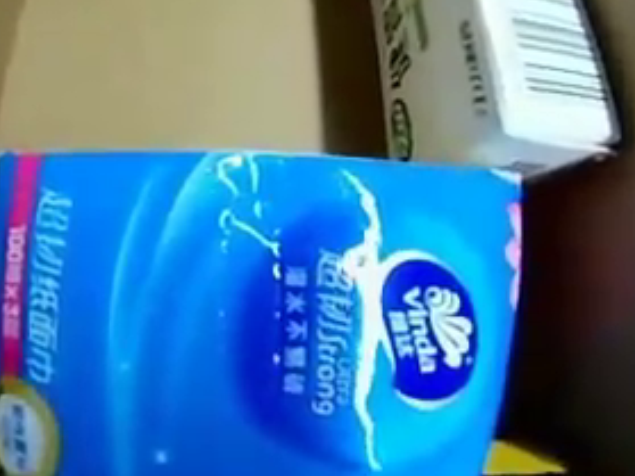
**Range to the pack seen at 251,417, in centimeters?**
6.4 cm

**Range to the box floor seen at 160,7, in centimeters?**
13.2 cm

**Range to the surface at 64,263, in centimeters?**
6.3 cm

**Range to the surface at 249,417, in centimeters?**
6.4 cm

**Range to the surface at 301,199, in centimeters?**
7.1 cm

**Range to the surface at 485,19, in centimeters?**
7.7 cm

